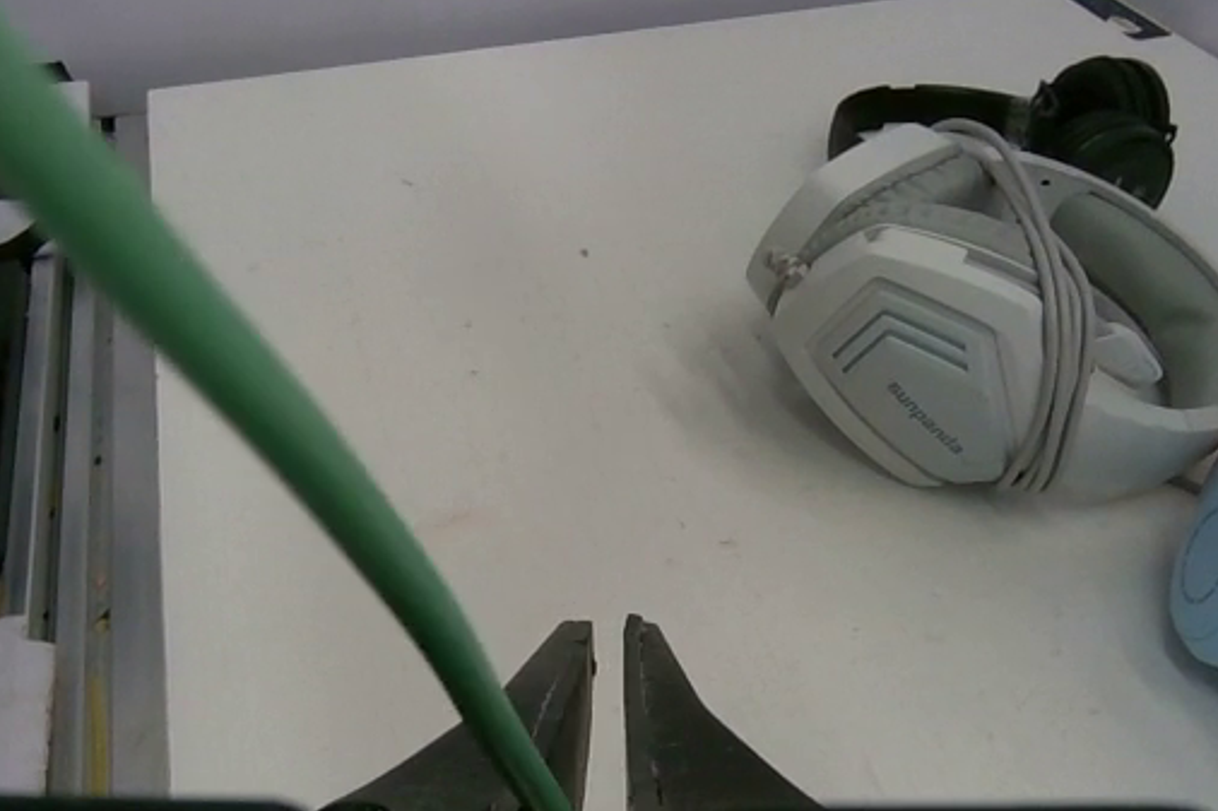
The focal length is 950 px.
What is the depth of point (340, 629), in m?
0.330
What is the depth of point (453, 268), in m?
0.470
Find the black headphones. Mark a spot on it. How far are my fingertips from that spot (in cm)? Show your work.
Where the fingertips would meet: at (605, 646), depth ≈ 14.9 cm
Black headphones: at (1096, 119), depth ≈ 45.0 cm
Forward = object depth - fingertip depth = 45.0 - 14.9 = 30.1 cm
Right of the fingertips ≈ 22.3 cm
Down from the fingertips ≈ -22.0 cm
Straight-line distance = √(forward² + right² + down²) = √(30.1² + 22.3² + (-22.0)²) = 43.4 cm
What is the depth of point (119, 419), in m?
0.415
